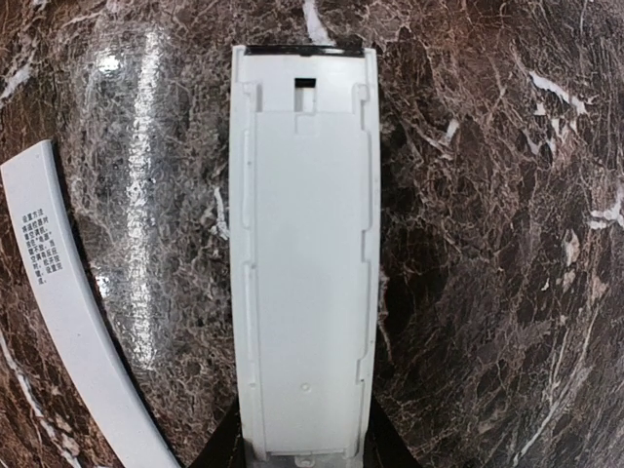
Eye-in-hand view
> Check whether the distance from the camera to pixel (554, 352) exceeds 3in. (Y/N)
Y
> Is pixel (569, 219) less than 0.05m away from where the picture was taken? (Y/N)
N
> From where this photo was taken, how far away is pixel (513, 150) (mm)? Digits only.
111
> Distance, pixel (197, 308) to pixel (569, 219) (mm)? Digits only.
159
